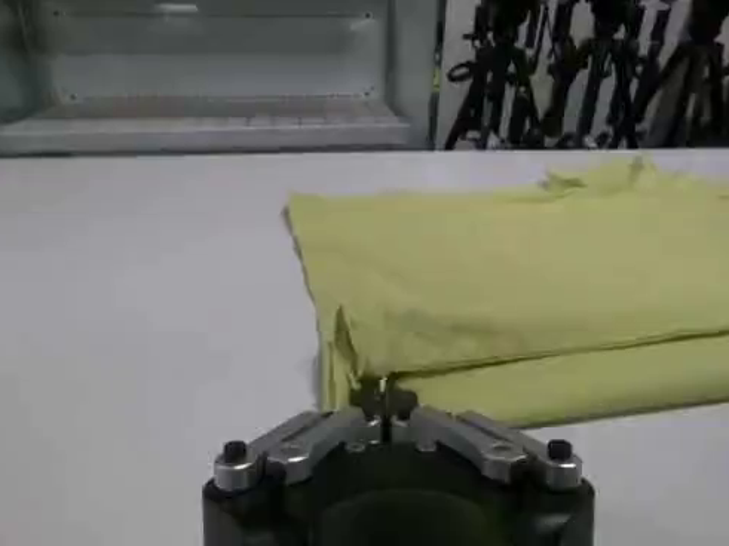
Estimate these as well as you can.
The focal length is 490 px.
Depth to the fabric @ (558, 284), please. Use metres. 0.337 metres
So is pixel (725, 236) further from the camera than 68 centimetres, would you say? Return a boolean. false
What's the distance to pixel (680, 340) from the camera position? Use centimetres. 28.6 centimetres
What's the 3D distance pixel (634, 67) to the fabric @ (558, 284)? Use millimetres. 1313 millimetres
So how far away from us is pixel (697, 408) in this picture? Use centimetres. 23.8 centimetres
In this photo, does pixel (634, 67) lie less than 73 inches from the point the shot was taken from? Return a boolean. true
